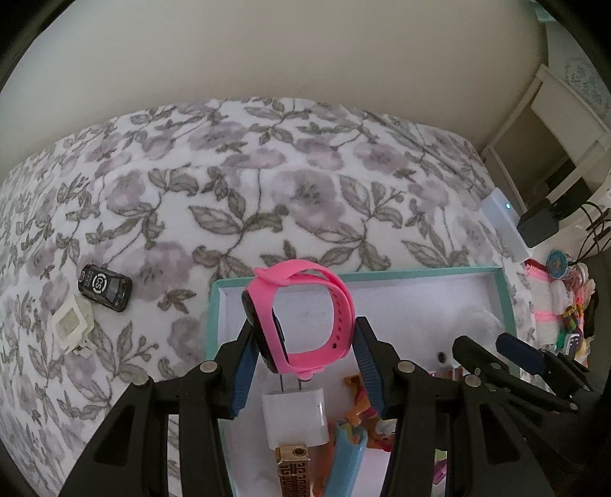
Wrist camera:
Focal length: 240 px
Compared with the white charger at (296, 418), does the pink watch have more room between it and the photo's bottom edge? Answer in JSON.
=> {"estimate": "yes"}
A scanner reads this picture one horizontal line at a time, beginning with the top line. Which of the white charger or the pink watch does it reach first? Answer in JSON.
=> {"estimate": "the pink watch"}
